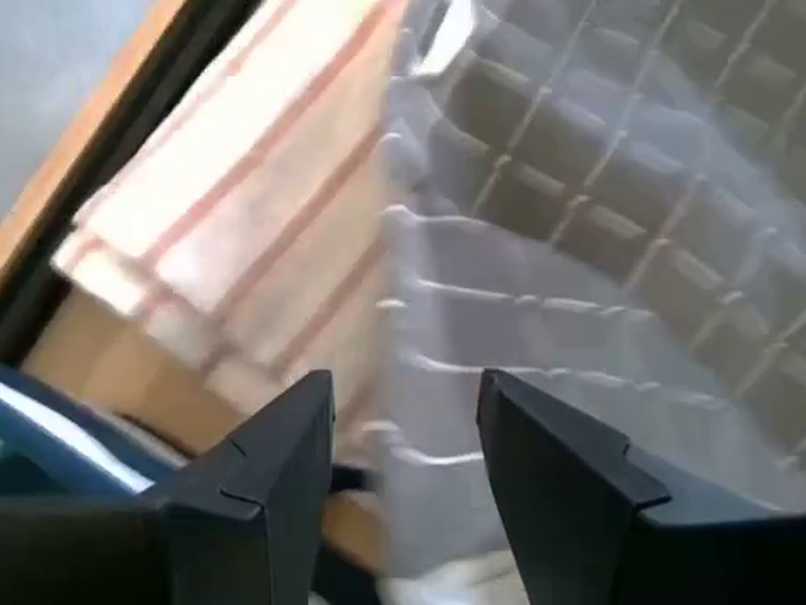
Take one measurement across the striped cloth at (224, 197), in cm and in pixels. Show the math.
Real size ≈ 14.5 cm
Endpoints: (211, 388), (236, 36)
Apparent size = √((236 − 211)² + (388 − 36)²) = 353 px
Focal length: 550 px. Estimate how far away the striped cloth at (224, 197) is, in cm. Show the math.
Distance from the camera = focal length × real size ÷ apparent size = 550 × 14.5 ÷ 353 = 22.6 cm
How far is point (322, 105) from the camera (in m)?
0.229
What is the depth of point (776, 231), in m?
0.240
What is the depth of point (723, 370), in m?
0.238
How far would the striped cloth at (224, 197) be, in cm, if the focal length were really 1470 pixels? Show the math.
Distance from the camera = focal length × real size ÷ apparent size = 1470 × 14.5 ÷ 353 = 60.4 cm
